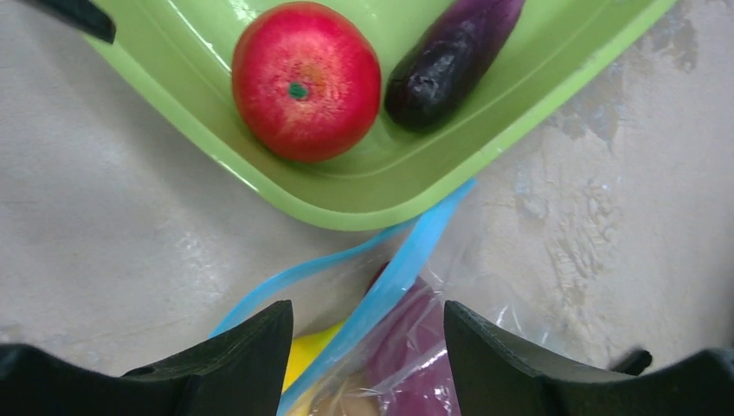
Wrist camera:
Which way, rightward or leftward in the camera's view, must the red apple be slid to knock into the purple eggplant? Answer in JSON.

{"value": "rightward"}

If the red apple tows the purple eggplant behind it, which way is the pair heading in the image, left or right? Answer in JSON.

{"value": "left"}

